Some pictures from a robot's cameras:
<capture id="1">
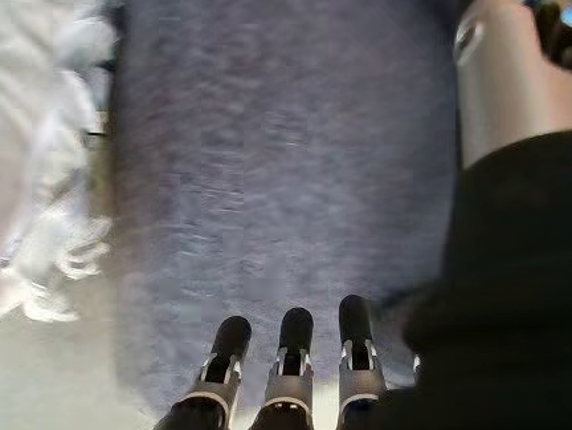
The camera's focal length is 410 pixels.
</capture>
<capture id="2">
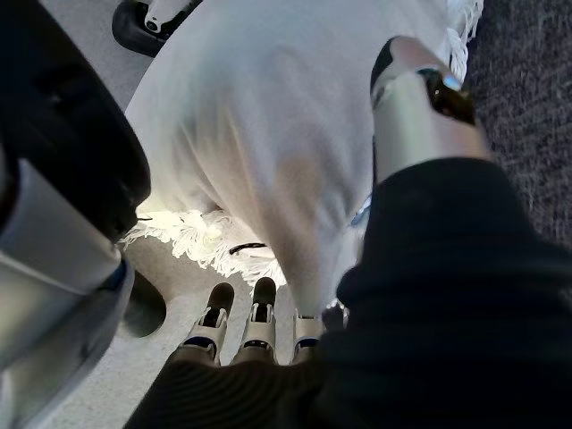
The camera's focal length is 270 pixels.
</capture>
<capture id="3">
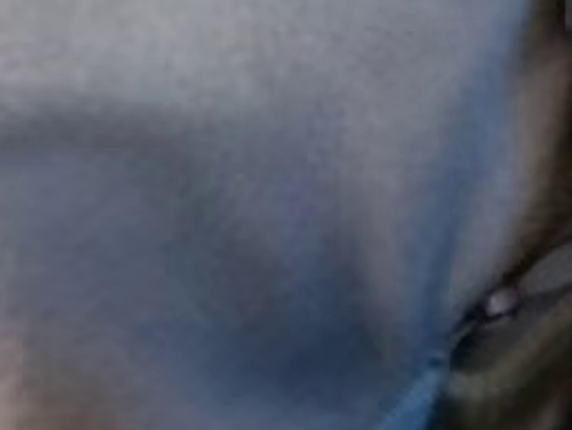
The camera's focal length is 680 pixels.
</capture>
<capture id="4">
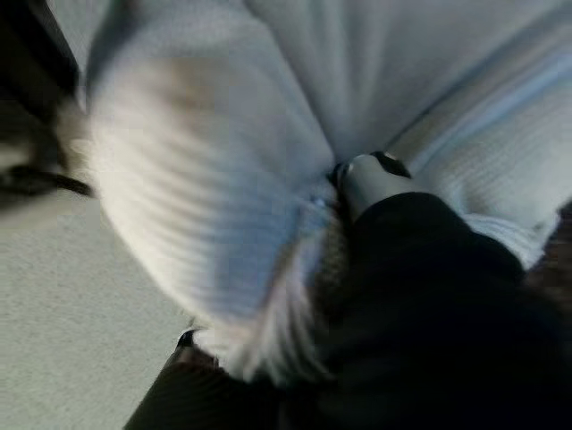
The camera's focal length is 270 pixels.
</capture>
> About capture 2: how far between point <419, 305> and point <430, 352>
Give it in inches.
0.3 in
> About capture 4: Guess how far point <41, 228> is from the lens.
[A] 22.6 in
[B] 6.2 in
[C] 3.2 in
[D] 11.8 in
[D]
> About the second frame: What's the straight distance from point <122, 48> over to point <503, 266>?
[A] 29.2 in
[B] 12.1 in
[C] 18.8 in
[C]
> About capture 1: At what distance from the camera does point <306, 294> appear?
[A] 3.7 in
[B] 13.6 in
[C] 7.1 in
[B]
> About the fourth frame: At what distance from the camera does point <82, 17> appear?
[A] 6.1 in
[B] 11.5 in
[B]
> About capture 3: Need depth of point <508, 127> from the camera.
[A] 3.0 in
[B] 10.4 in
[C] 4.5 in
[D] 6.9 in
[A]
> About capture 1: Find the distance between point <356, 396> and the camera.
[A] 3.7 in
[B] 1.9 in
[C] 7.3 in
[A]
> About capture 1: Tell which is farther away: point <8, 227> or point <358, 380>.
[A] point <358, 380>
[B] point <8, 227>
[B]
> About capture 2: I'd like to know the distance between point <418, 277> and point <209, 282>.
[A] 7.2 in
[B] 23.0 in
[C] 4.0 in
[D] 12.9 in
[D]
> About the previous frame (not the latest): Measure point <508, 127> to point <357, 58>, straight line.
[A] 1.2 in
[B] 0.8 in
[B]
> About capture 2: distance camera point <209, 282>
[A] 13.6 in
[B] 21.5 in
[A]
